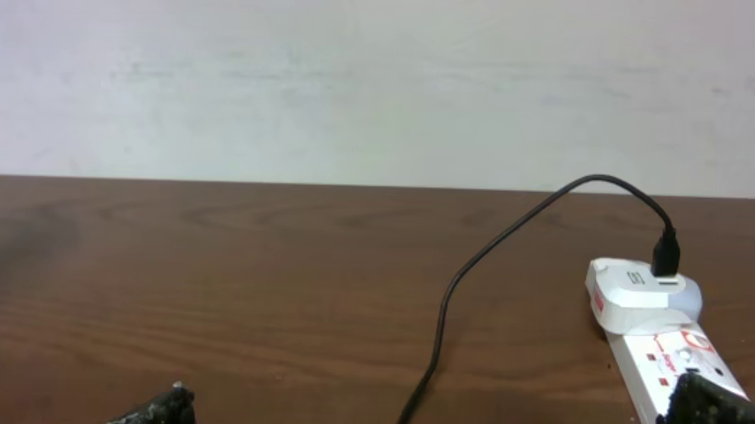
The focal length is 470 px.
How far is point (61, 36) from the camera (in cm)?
55.5
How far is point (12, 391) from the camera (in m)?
0.320
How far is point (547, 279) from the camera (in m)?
0.427
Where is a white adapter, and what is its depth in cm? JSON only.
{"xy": [647, 305], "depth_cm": 31.6}
